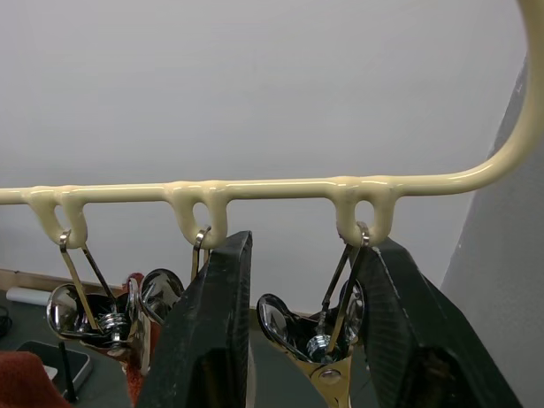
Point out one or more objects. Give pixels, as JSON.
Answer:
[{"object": "metal clip", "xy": [316, 334]}]

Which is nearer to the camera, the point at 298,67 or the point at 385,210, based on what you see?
the point at 385,210

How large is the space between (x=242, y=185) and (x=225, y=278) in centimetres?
2.1

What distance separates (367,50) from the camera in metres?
0.668

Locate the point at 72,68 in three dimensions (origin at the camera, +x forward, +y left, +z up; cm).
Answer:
(77.9, 45.5, 30.9)

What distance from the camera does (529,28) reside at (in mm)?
66

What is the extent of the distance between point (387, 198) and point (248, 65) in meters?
0.712

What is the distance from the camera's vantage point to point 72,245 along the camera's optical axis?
10.5cm

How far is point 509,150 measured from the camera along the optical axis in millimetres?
68

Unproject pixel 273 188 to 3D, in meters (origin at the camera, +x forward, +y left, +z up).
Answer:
(0.083, 0.000, 0.004)

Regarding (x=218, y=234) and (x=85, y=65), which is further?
(x=85, y=65)

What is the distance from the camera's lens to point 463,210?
2.629 feet

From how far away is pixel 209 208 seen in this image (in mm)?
81

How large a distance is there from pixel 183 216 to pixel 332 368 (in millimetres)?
69

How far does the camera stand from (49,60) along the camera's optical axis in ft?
2.556

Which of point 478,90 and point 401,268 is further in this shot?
point 478,90

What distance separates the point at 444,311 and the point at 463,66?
72.2cm

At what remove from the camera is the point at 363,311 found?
0.085 m
